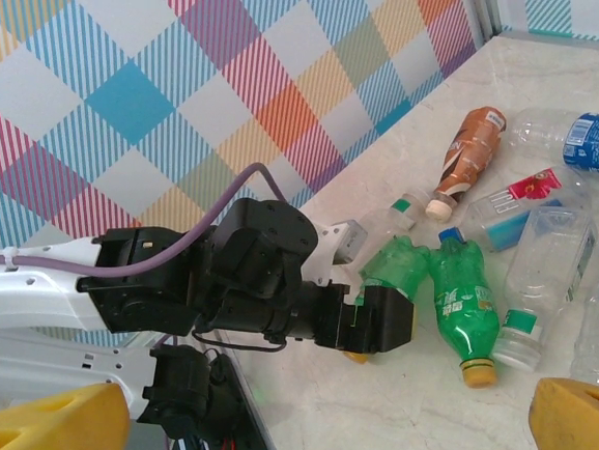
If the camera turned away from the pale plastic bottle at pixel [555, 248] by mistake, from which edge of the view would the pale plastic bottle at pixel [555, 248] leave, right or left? right
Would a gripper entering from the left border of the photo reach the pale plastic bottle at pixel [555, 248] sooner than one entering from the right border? no
